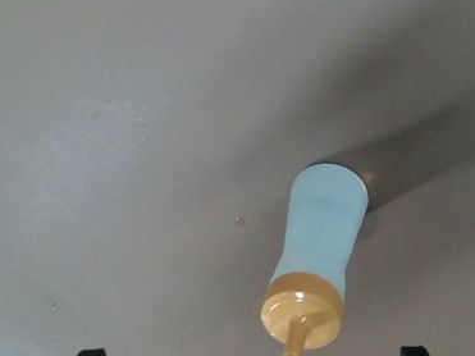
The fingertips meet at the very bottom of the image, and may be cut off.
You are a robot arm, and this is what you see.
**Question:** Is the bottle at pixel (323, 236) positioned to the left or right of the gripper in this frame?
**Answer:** Right.

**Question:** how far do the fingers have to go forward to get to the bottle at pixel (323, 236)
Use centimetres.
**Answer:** 21 centimetres.

